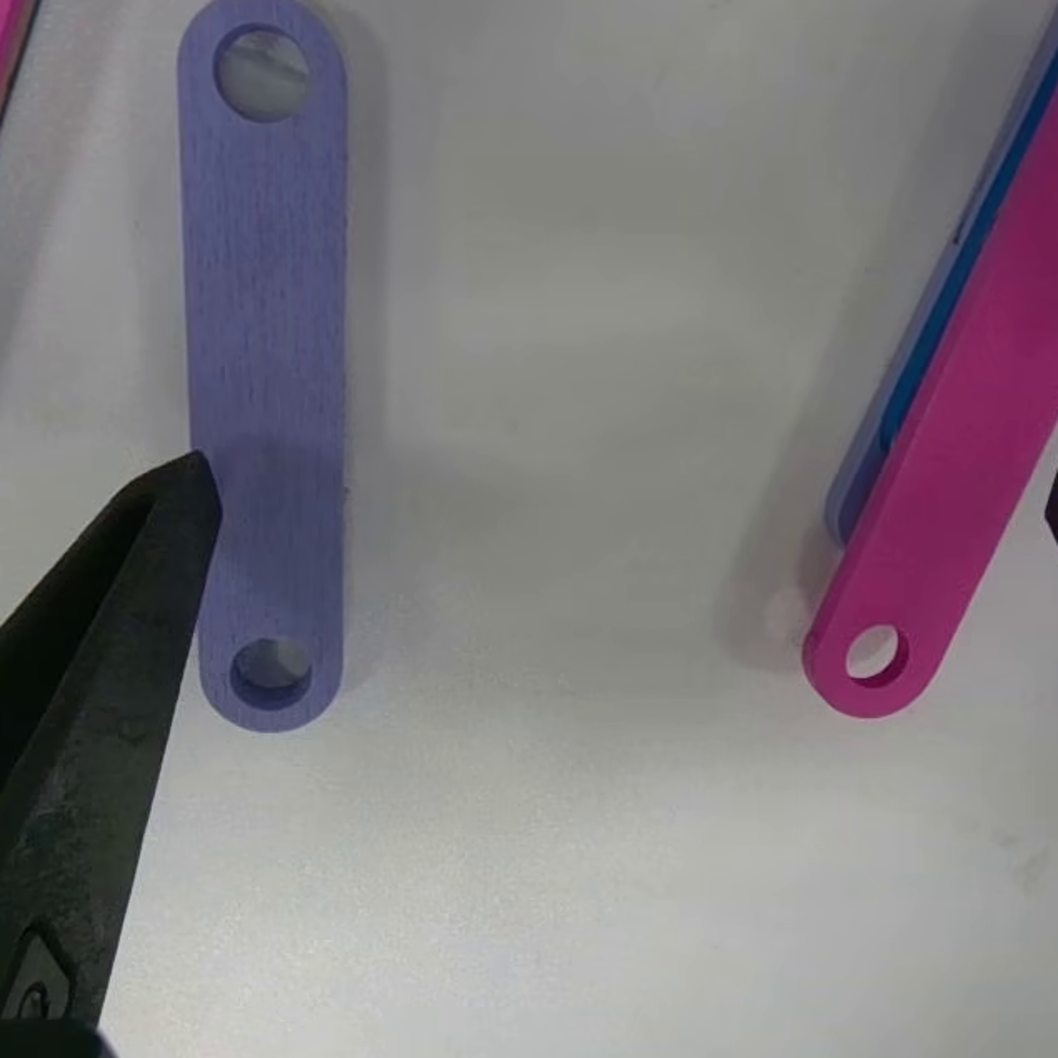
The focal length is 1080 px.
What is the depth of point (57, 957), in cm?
7.9
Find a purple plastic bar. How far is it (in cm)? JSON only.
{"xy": [264, 170], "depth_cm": 12.0}
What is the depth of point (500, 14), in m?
0.127
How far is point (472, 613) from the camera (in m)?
0.148
